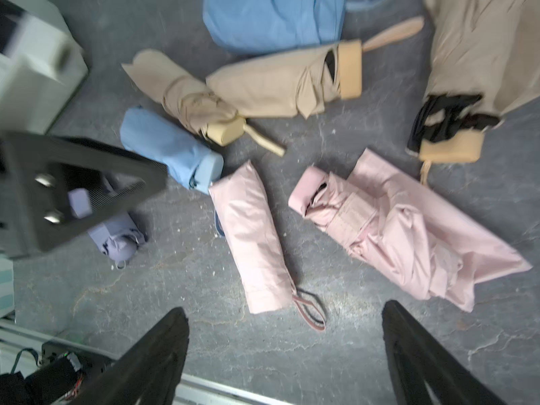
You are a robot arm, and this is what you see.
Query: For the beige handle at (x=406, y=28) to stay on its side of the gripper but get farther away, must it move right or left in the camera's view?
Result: Right
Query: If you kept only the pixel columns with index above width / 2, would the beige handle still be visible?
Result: Yes
